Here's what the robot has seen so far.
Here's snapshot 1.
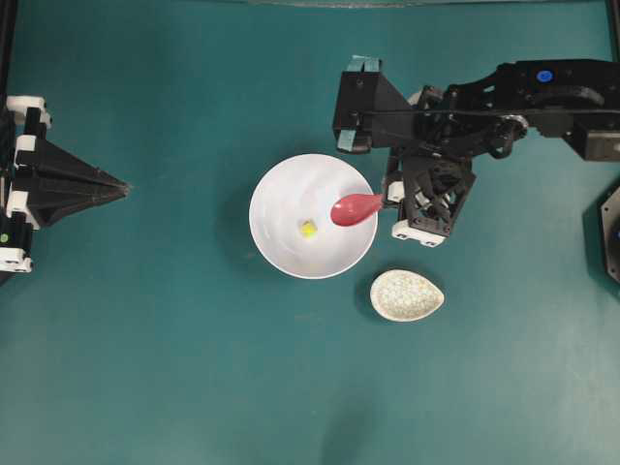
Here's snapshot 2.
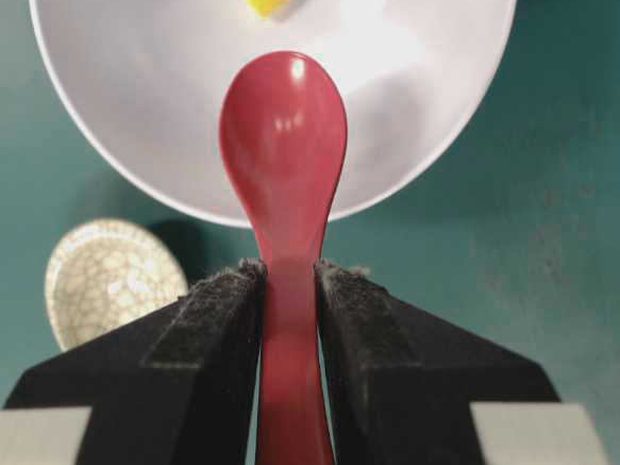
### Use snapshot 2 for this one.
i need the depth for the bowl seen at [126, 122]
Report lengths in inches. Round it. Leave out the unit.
9

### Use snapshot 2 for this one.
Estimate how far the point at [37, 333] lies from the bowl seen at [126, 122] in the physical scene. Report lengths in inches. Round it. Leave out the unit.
5

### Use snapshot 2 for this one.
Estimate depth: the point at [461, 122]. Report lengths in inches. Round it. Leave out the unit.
8

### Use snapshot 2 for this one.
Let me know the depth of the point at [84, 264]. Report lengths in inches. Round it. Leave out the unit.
11

